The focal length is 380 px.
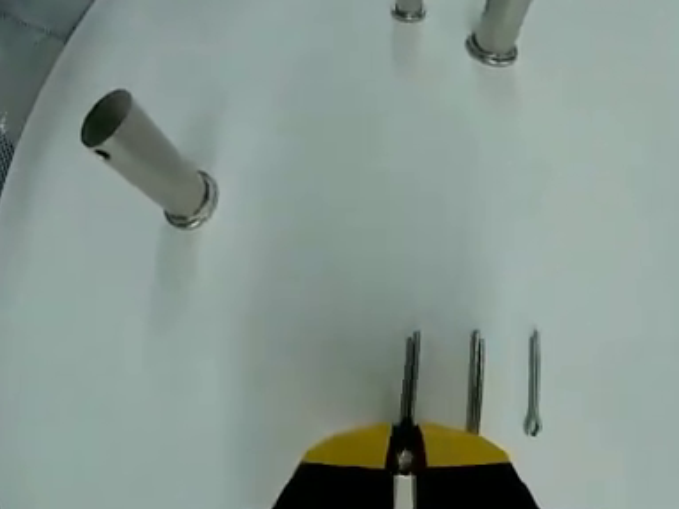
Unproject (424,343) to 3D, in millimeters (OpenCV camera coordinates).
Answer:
(29, 31, 127)

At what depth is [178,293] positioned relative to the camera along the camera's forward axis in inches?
5.52

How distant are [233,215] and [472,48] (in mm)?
137

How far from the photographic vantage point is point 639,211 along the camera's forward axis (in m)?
0.13

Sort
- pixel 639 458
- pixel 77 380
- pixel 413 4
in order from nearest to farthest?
pixel 639 458 < pixel 77 380 < pixel 413 4

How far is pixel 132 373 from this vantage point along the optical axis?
0.438 ft

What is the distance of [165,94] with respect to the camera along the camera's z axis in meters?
0.17

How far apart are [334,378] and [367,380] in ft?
0.04

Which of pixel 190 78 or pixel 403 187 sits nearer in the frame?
pixel 403 187

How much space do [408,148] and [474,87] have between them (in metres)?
0.05

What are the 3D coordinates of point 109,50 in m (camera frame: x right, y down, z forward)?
(-0.161, -0.136, 0.191)

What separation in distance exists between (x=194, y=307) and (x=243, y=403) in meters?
0.04

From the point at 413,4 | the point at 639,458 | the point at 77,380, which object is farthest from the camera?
the point at 413,4

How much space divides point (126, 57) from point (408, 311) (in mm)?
222

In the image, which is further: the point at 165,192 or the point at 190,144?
the point at 190,144

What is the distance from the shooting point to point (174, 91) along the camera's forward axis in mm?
170

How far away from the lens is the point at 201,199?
5.60 inches

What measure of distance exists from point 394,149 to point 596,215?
9.1 cm

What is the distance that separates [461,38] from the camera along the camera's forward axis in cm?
16.3

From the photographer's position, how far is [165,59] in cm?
17.8

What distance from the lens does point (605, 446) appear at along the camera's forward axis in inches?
4.21

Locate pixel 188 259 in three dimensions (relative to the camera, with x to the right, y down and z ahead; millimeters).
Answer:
(-61, 2, 143)
